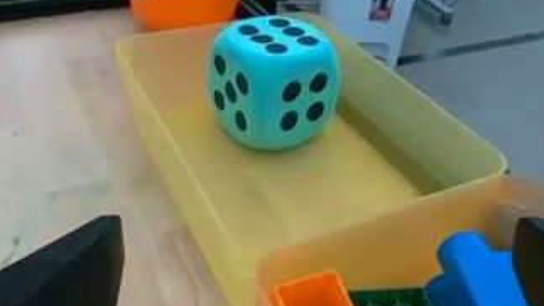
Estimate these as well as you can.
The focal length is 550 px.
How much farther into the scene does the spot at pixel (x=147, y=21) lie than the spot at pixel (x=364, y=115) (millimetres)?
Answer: 128
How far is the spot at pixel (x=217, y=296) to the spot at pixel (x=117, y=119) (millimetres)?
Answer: 203
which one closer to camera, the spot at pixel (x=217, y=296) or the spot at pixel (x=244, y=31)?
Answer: spot at pixel (x=217, y=296)
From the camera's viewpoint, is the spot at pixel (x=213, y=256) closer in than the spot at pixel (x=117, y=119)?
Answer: yep
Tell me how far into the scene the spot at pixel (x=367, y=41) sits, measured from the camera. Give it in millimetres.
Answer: 2297
